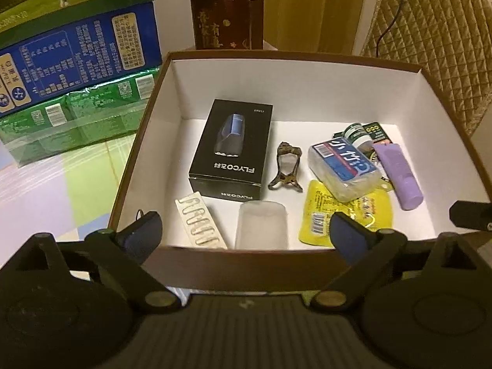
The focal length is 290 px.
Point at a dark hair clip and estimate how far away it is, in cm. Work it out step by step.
Location: (287, 156)
Endpoints: (285, 184), (288, 144)
Size in the image = √((288 - 285)² + (184 - 144)²) = 40 px
Actual size ≈ 4.9 cm
Distance = focal length × actual size / size in the image = 290 × 4.9 / 40 = 35.5 cm
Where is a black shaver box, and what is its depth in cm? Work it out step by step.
Location: (229, 159)
Endpoints: (197, 145), (265, 154)
Size in the image = √((265 - 197)² + (154 - 145)²) = 69 px
Actual size ≈ 7.7 cm
Distance = focal length × actual size / size in the image = 290 × 7.7 / 69 = 32.4 cm
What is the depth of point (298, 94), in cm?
38.0
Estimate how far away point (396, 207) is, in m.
0.32
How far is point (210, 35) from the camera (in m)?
0.44
